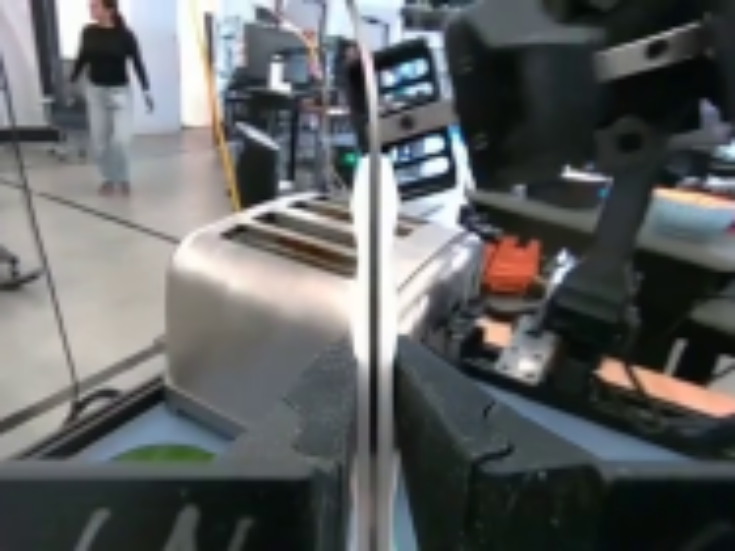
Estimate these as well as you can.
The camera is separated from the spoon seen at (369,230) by 4.3 inches.
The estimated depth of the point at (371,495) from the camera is 3.8 inches.
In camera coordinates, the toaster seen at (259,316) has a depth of 15.7 inches.
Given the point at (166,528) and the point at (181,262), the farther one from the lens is the point at (181,262).
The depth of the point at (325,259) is 16.8 inches.
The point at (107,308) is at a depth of 95.5 inches.
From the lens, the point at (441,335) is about 18.0 inches away.
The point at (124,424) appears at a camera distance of 18.3 inches.
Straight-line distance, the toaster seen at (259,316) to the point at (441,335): 6.6 inches.
